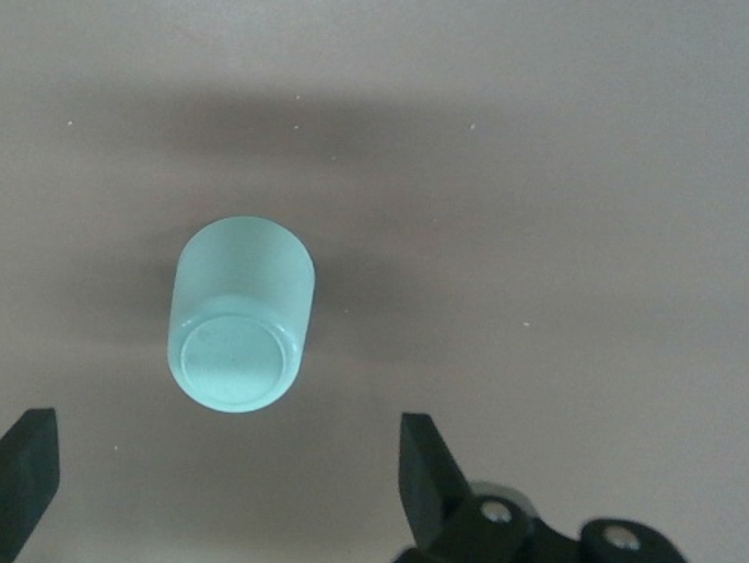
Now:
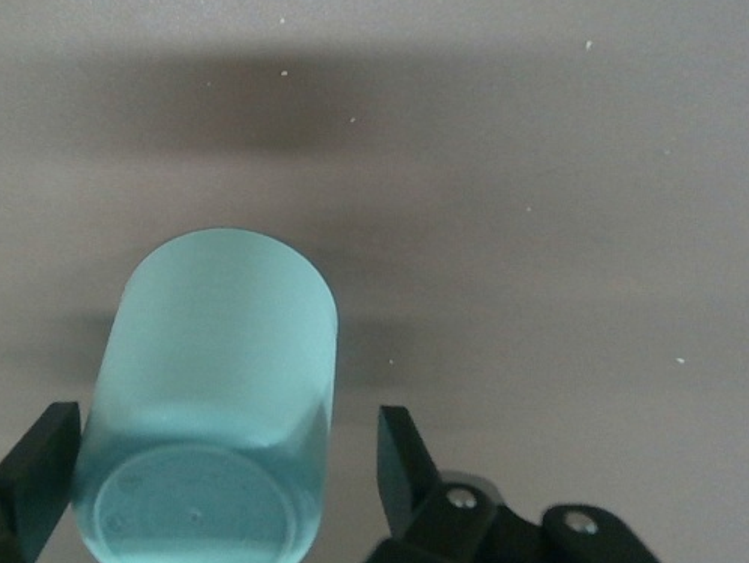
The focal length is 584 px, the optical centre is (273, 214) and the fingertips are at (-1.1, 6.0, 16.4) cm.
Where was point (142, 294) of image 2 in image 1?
[199, 247]
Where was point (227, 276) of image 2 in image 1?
[253, 242]
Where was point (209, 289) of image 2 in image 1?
[243, 248]
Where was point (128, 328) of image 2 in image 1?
[197, 265]
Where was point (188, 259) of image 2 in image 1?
[228, 230]
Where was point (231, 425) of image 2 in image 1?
[256, 308]
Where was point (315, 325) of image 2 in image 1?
[302, 275]
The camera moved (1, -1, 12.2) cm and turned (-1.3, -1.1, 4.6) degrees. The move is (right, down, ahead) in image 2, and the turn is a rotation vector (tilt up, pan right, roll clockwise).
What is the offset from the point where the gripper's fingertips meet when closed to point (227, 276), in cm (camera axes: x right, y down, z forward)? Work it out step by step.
In image 1: (253, 242)
Lens distortion: small
Corrected for the turn = (253, 242) rotated by (1.3, 1.1, -4.6) degrees = (266, 230)
Shift in y = 230 - 276 = -46 px
Pixels from centre = 230 - 214 = 16 px
Depth = (focal length * move down - pixels from centre * move ahead) / shift = (584 * (-1) - 16 * 12.2) / (-46) = (-584 - 195.2) / (-46) = -779.2 / (-46) = 16.9 cm
Right of the camera = (x - centre x) * depth / focal length = (227 - 273) * 16.9 / 584 = -1.3 cm
Down from the camera = (y - centre y) * depth / focal length = (276 - 214) * 16.9 / 584 = 1.8 cm
From the fingertips = (right, down, depth) - fingertips = (-1.3, 1.8, 16.9) - (-1.1, 6.0, 16.4) = (-0.2, -4.2, 0.5) cm
If I closed now, would that point be between the fingertips? no
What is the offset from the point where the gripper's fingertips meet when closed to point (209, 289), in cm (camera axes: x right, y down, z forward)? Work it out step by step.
In image 1: (243, 248)
Lens distortion: small
Corrected for the turn = (243, 248) rotated by (1.3, 1.1, -4.6) degrees = (257, 237)
Shift in y = 237 - 289 = -52 px
Pixels from centre = 237 - 214 = 23 px
Depth = (focal length * move down - pixels from centre * move ahead) / shift = (584 * (-1) - 23 * 12.2) / (-52) = (-584 - 280.6) / (-52) = -864.6 / (-52) = 16.6 cm
Right of the camera = (x - centre x) * depth / focal length = (209 - 273) * 16.6 / 584 = -1.8 cm
Down from the camera = (y - centre y) * depth / focal length = (289 - 214) * 16.6 / 584 = 2.1 cm
From the fingertips = (right, down, depth) - fingertips = (-1.8, 2.1, 16.6) - (-1.1, 6.0, 16.4) = (-0.7, -3.9, 0.2) cm
If I closed now, would that point be between the fingertips? no
